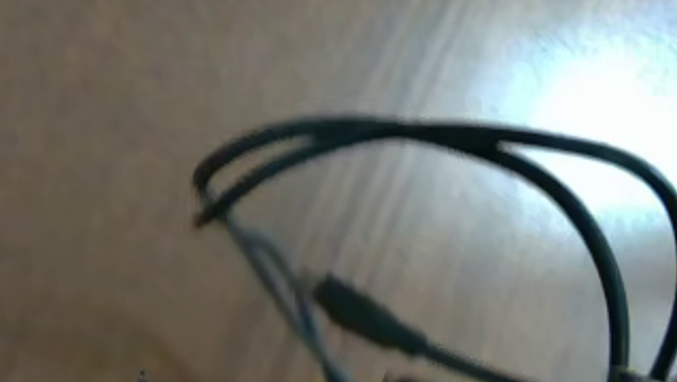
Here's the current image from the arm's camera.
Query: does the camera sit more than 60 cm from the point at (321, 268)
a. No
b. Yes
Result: a.
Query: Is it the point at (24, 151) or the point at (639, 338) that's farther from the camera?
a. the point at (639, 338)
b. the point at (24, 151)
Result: a.
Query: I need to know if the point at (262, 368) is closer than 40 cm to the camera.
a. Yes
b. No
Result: a.
